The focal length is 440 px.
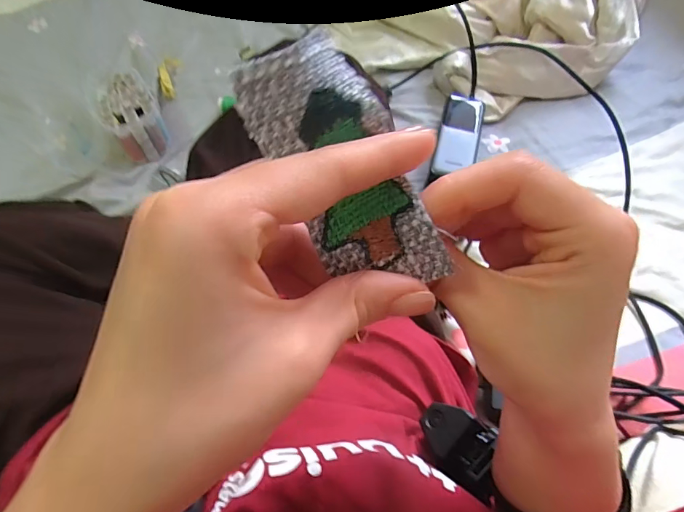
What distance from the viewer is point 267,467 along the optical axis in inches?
8.14

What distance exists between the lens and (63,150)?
604 mm

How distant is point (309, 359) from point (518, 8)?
701mm

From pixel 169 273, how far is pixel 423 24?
0.676m

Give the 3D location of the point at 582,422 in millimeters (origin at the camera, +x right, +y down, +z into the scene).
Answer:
(88, 61, 159)

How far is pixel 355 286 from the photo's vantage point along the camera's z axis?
0.130 meters

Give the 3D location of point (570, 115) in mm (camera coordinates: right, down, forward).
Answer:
(319, -197, 609)

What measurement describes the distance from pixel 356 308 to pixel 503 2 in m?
0.677

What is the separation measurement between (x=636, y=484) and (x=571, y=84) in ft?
1.636

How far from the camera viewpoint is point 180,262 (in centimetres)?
9.5

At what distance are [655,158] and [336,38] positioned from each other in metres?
0.500

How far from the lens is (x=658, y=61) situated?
66.5cm

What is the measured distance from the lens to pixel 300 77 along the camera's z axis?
0.116 meters

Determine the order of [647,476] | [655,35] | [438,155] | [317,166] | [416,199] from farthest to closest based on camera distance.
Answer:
[655,35], [438,155], [647,476], [416,199], [317,166]

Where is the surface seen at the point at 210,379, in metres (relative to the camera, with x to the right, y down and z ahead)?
(-0.029, 0.028, 0.097)

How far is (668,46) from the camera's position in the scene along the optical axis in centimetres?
67.8

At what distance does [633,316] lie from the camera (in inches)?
17.87

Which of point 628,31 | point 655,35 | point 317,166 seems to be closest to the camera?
point 317,166

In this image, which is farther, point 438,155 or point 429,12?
point 429,12

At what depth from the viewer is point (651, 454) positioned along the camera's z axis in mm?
344

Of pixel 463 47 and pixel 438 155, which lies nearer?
pixel 438 155

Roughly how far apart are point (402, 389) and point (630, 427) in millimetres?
254

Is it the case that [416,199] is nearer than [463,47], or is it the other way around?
[416,199]
